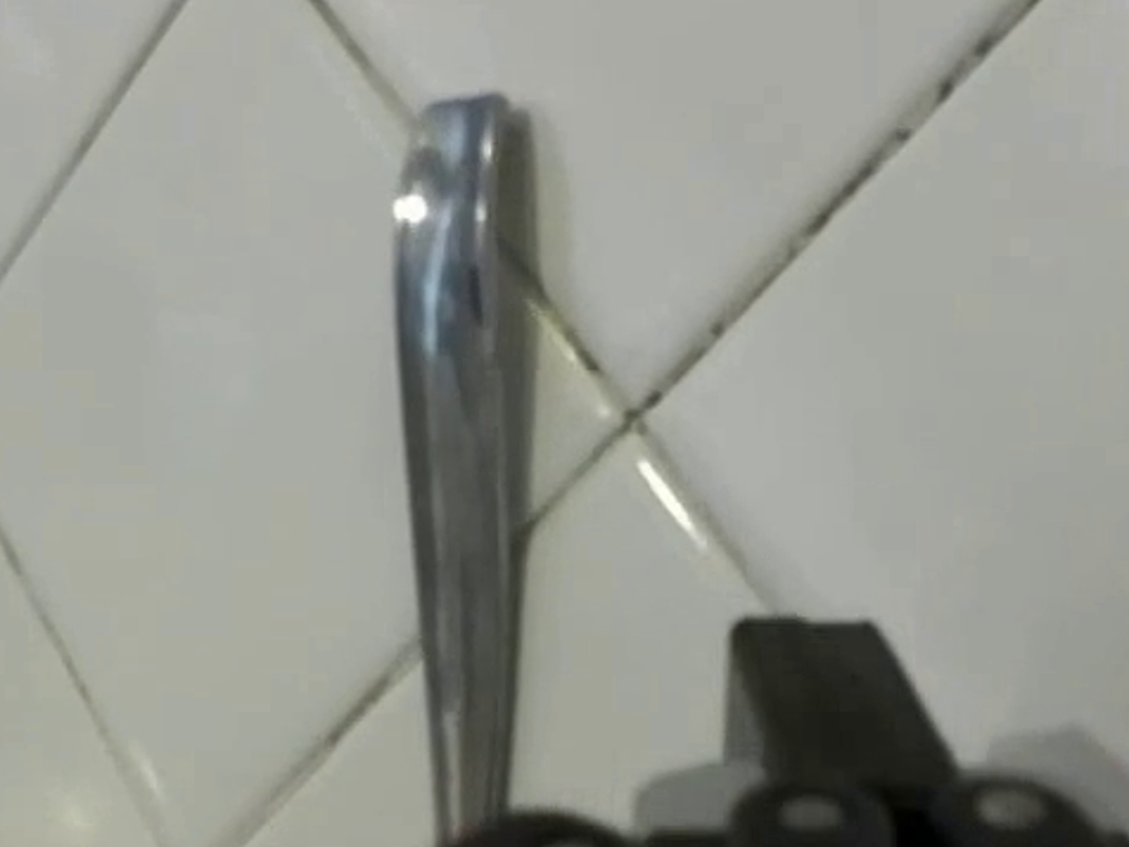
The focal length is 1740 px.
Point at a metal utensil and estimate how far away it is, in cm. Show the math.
Location: (456, 470)
Edges: (409, 468), (525, 466)
Span in the image = √((525 - 409)² + (468 - 466)²) = 116 px
Physical span ≈ 1.6 cm
Depth = focal length · physical span / span in the image = 1740 · 1.6 / 116 = 24.0 cm
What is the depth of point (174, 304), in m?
0.279
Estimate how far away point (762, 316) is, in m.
0.215
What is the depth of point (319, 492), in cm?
26.1
